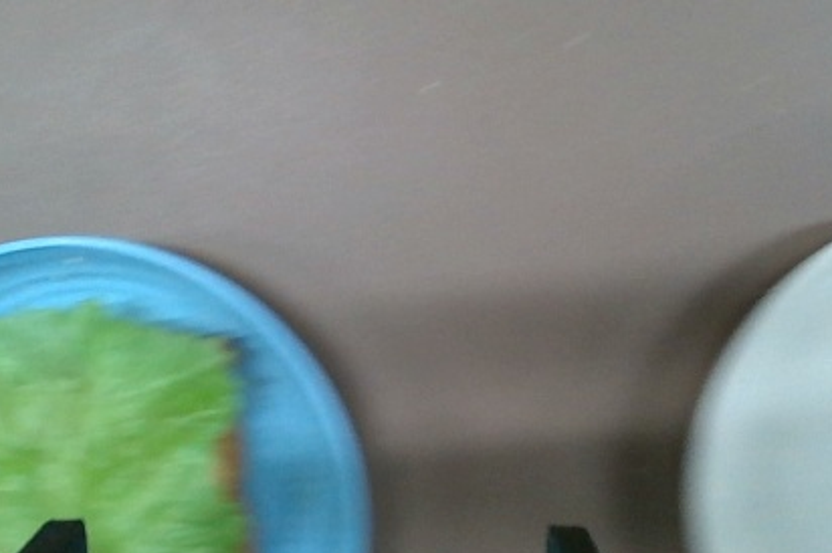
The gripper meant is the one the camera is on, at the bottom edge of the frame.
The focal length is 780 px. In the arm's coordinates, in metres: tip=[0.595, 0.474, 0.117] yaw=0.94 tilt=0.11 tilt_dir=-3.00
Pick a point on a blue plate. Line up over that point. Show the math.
Blue plate: pixel (305, 477)
Going straight down, the gripper lands at: (369, 414)
Offset right in the image ≈ -0.021 m
Offset up in the image ≈ -0.018 m
Image right, in the arm's axes = (cos(yaw), sin(yaw)) = (cos(0.94), sin(0.94)) = (0.590, 0.808)
Image up, in the arm's axes = (-sin(yaw), cos(yaw)) = (-0.808, 0.590)
Move = offset right * image right + offset up * image up = -0.021 * (0.590, 0.808) + (-0.018) * (-0.808, 0.590) = (0.002, -0.028) m
Goal = tip + move = (0.595, 0.474) + (0.002, -0.028) = (0.597, 0.446) m
Length of the move = sqrt(0.002^2 + (-0.028)^2) = 0.028 m
Lined up before moving (within 0.02 m)? 0.028 >= 0.02, so no
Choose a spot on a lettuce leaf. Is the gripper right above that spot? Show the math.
Lettuce leaf: pixel (81, 412)
Going straight down, the gripper lands at: (369, 414)
Offset right in the image ≈ -0.090 m
Offset up in the image ≈ 0.008 m
Image right, in the arm's axes = (cos(yaw), sin(yaw)) = (cos(0.94), sin(0.94)) = (0.590, 0.808)
Image up, in the arm's axes = (-sin(yaw), cos(yaw)) = (-0.808, 0.590)
Move = offset right * image right + offset up * image up = -0.090 * (0.590, 0.808) + 0.008 * (-0.808, 0.590) = (-0.060, -0.068) m
Goal = tip + move = (0.595, 0.474) + (-0.060, -0.068) = (0.535, 0.406) m
Length of the move = sqrt((-0.060)^2 + (-0.068)^2) = 0.091 m
Lined up (within 0.02 m)? 0.091 >= 0.02, so no
